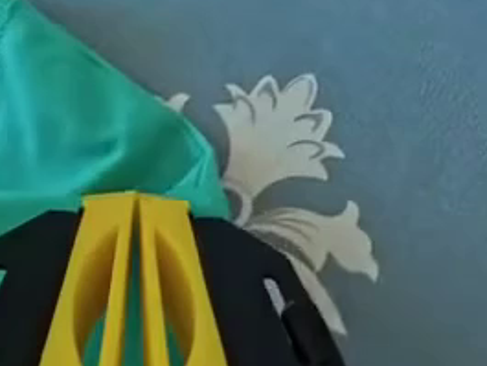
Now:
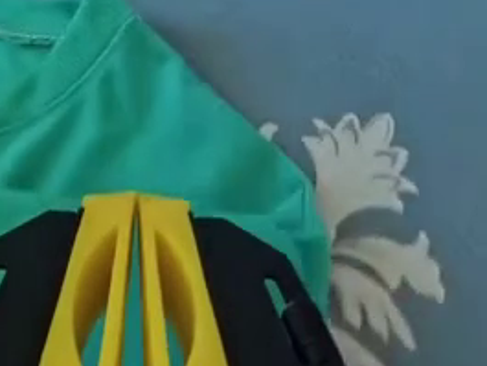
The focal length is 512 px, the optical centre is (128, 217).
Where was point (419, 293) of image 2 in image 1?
[348, 270]
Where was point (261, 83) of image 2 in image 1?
[173, 52]
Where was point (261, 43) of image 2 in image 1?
[172, 10]
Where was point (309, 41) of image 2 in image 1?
[224, 4]
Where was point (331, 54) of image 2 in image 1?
[248, 16]
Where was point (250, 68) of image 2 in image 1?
[160, 38]
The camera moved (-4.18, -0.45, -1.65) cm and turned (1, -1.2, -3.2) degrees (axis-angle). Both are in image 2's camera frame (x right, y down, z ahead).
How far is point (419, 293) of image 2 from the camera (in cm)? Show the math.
Match in image 1: (348, 270)
Lens distortion: too large to triangulate
Depth by eye: about 22.4 cm
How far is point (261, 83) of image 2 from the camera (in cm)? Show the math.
Match in image 1: (173, 52)
Lens distortion: too large to triangulate
Depth by eye: about 27.6 cm
